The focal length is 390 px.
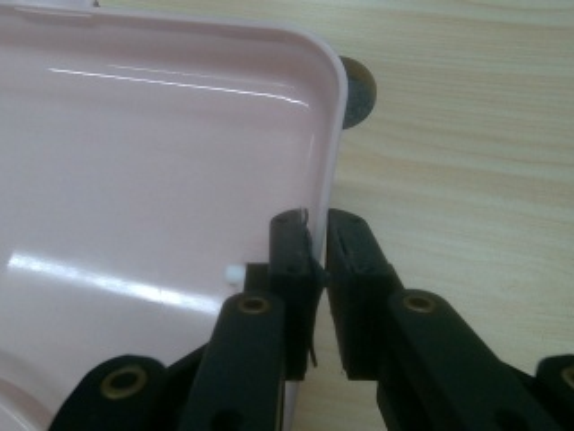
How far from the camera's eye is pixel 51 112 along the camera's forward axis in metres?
0.17

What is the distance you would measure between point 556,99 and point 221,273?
0.686 ft

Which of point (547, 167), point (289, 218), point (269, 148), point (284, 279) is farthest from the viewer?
point (547, 167)

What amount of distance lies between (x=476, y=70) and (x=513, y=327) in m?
0.14

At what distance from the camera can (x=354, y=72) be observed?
233 millimetres

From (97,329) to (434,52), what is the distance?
0.23 metres

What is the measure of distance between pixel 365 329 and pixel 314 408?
0.14m

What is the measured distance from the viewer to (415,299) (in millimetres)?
72

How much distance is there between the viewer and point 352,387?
0.654ft

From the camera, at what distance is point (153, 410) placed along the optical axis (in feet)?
0.17

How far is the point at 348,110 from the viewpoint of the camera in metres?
0.23

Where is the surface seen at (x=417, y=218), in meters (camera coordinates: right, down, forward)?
(0.071, 0.001, 0.214)

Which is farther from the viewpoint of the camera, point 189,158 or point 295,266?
point 189,158

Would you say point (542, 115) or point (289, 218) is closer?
point (289, 218)

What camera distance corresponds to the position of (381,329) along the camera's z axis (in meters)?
0.07

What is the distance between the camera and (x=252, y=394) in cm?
5.0

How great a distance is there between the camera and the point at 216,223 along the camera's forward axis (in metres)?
0.16

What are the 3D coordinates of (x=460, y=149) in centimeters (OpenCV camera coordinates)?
(9.7, -3.7, 21.9)

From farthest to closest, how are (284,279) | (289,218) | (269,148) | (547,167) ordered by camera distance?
(547,167) → (269,148) → (289,218) → (284,279)

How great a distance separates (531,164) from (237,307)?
0.685 ft

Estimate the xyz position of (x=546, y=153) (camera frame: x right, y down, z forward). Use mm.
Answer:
(142, -34, 215)

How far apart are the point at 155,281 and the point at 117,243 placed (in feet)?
0.08

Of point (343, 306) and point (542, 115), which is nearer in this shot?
point (343, 306)
